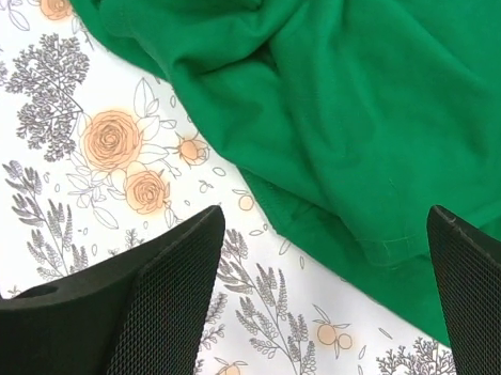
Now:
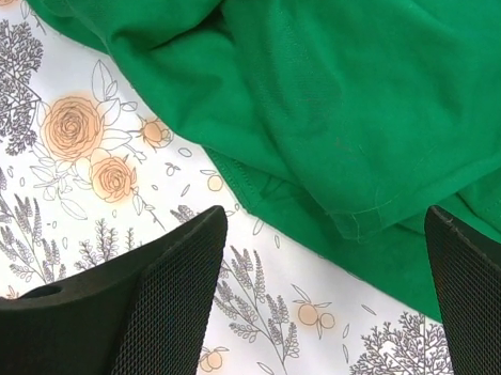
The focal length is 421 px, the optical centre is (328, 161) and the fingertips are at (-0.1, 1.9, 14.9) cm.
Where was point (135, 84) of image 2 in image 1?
[187, 107]
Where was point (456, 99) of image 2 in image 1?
[482, 143]
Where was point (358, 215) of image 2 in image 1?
[388, 243]
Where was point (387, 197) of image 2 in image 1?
[415, 229]
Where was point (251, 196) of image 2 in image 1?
[282, 217]
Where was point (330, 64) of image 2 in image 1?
[367, 102]
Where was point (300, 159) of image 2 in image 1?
[335, 187]
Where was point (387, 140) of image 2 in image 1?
[416, 175]
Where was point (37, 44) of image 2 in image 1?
[84, 58]
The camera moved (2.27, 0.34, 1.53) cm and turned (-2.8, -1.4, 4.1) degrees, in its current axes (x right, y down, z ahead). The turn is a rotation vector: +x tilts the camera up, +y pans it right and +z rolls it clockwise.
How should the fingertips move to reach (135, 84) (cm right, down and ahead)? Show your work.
Same point in image 1: (187, 107)
Lens distortion: small
Without the rotation = (187, 107) rotated by (2.8, 1.4, -4.1) degrees = (193, 96)
Shift in x = 193 - 135 = 58 px
Pixels from centre = 193 - 328 = -135 px
Depth = (focal length * move right - pixels from centre * move ahead) / shift = (421 * 2.27 - (-135) * 1.53) / 58 = (955.67 - (-206.55)) / 58 = 1162.22 / 58 = 20.0 cm
Right of the camera = (x - centre x) * depth / focal length = (135 - 328) * 20.0 / 421 = -9.2 cm
Down from the camera = (y - centre y) * depth / focal length = (84 - 161) * 20.0 / 421 = -3.7 cm
Offset = (right, down, depth) - fingertips = (-9.2, -3.7, 20.0) - (-0.1, 1.9, 14.9) = (-9.1, -5.6, 5.1) cm
Would the fingertips close on that exact spot? no
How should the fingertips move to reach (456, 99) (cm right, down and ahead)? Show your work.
Same point in image 1: (482, 143)
Lens distortion: small
Without the rotation = (482, 143) rotated by (2.8, 1.4, -4.1) degrees = (492, 111)
Shift in x = 492 - 456 = 36 px
Pixels from centre = 492 - 328 = 164 px
Depth = (focal length * move right - pixels from centre * move ahead) / shift = (421 * 2.27 - 164 * 1.53) / 36 = (955.67 - 250.92) / 36 = 704.75 / 36 = 19.6 cm
Right of the camera = (x - centre x) * depth / focal length = (456 - 328) * 19.6 / 421 = 6.0 cm
Down from the camera = (y - centre y) * depth / focal length = (99 - 161) * 19.6 / 421 = -2.9 cm
Offset = (right, down, depth) - fingertips = (6.0, -2.9, 19.6) - (-0.1, 1.9, 14.9) = (6.1, -4.8, 4.7) cm
Would the fingertips close on that exact spot? no
